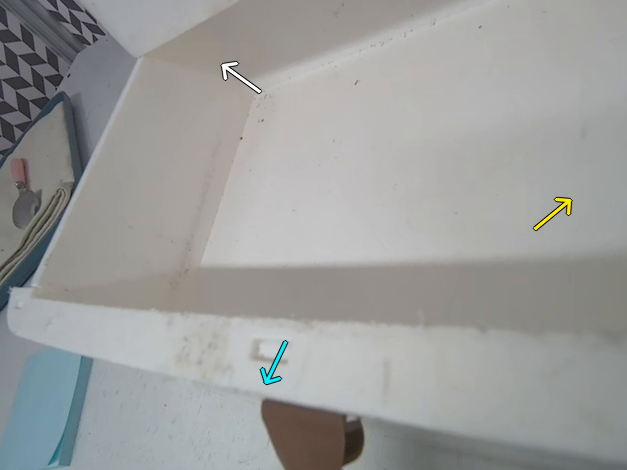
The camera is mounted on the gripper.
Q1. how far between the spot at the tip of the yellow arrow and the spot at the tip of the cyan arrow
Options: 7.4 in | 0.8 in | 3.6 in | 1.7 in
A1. 3.6 in

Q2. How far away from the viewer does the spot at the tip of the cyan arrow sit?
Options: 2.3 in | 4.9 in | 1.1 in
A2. 2.3 in

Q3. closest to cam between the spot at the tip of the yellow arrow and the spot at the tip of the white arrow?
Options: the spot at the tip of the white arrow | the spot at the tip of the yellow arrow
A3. the spot at the tip of the yellow arrow

